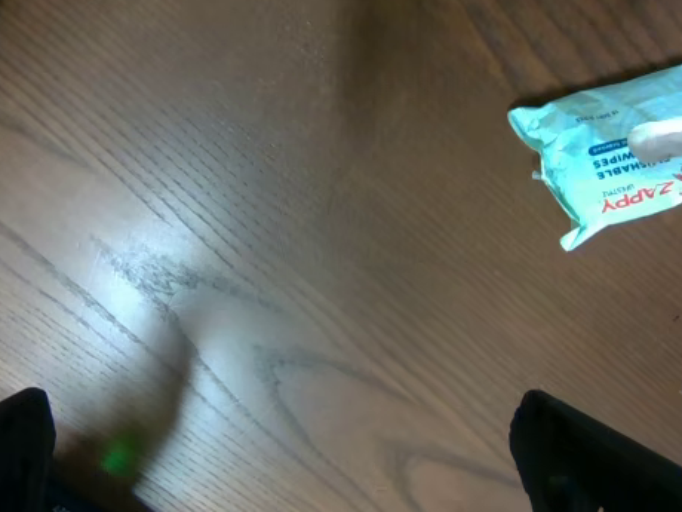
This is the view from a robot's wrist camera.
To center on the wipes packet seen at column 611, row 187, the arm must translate right.
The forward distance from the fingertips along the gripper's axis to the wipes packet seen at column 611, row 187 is 155 millimeters.
